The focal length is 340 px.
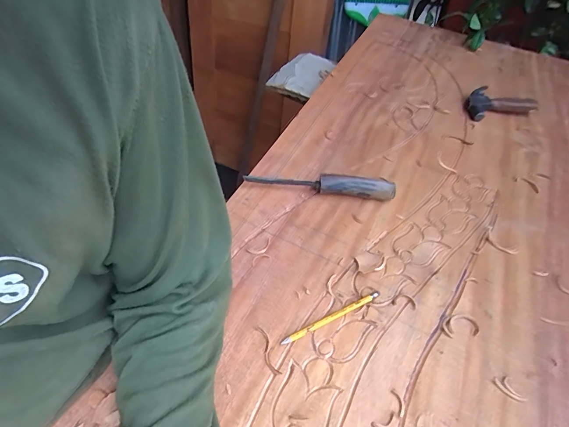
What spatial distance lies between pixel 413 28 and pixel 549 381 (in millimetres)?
909

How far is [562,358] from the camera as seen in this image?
41.5cm

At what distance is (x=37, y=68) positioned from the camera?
0.16 metres

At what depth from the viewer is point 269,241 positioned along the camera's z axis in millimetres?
496

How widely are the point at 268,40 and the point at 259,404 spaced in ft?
4.32

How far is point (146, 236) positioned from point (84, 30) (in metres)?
0.15

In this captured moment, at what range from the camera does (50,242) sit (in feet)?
0.66

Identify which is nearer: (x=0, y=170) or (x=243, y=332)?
(x=0, y=170)

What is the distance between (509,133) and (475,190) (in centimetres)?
20.4

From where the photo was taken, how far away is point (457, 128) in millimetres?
694

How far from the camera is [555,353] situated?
41.8cm

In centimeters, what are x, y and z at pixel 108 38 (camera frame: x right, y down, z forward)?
(-9.1, -9.0, 17.4)

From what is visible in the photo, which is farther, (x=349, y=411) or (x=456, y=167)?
(x=456, y=167)

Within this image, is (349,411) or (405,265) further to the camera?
(405,265)

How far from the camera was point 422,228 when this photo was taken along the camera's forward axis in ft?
1.74

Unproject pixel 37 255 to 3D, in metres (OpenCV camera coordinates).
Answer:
(-0.145, 0.025, 0.198)

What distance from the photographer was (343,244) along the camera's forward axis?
0.50 meters

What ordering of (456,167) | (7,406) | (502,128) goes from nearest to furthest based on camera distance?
(7,406), (456,167), (502,128)

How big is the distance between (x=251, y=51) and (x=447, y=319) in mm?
1294

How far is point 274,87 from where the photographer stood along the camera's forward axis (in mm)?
817

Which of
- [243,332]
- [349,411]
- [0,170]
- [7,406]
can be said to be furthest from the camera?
[243,332]

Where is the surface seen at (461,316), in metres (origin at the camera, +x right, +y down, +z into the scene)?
(0.232, 0.134, 0.441)

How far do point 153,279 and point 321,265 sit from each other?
0.24m
